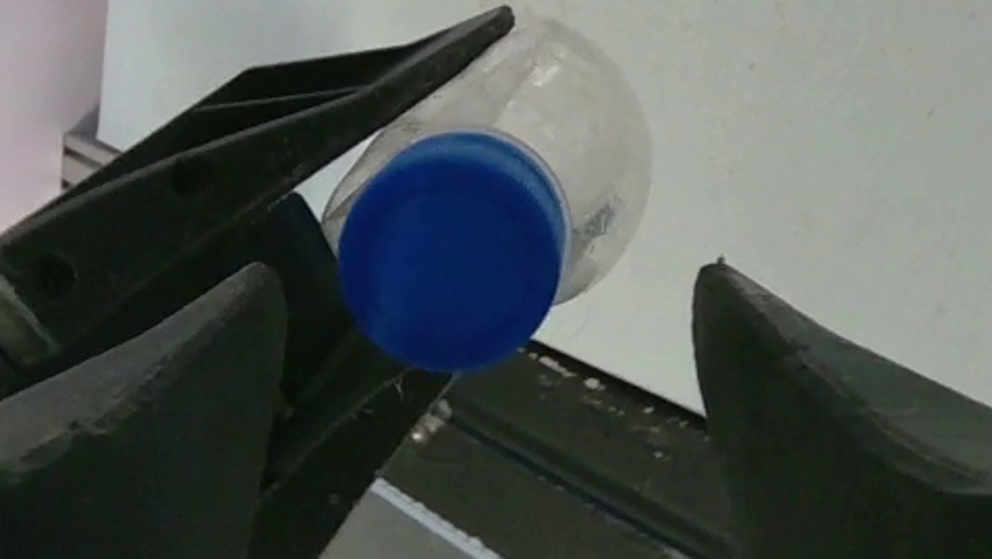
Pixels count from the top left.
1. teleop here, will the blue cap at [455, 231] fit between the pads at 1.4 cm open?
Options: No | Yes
No
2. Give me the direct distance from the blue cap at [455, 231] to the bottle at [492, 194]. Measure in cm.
0.7 cm.
